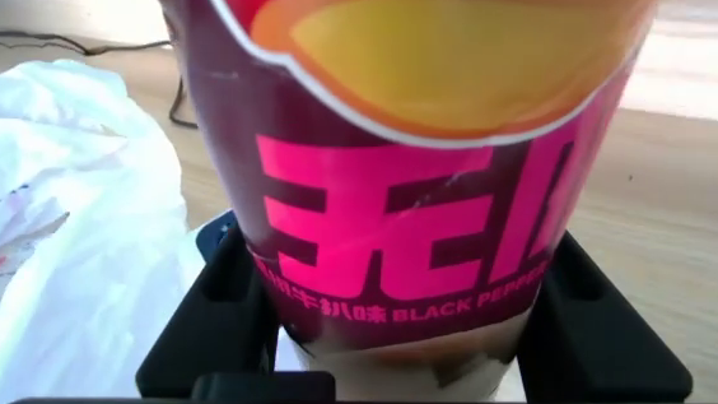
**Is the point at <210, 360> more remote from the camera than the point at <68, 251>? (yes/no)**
No

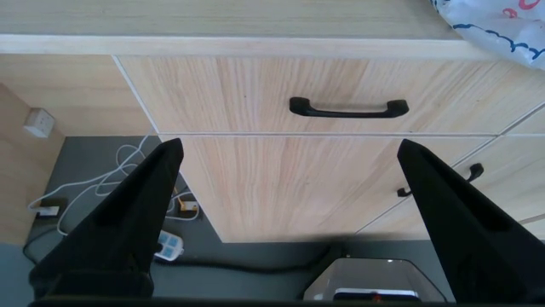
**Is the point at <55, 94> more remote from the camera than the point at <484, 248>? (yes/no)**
Yes

